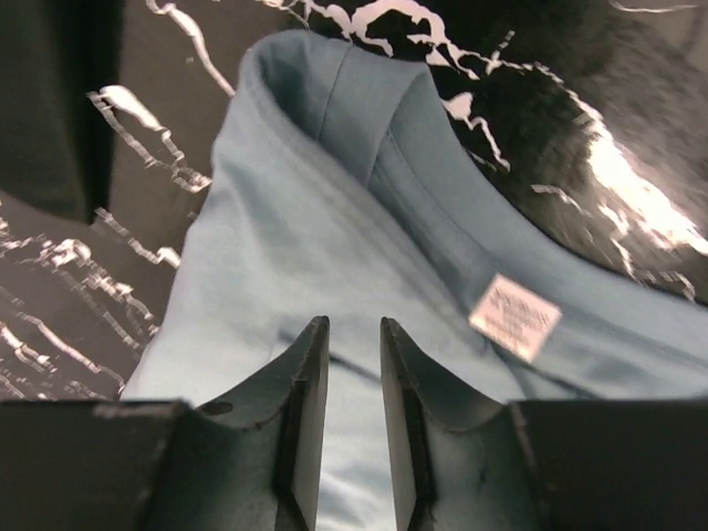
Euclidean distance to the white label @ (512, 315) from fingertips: 2 in
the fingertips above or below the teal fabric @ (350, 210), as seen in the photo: below
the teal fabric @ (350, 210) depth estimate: 6 in
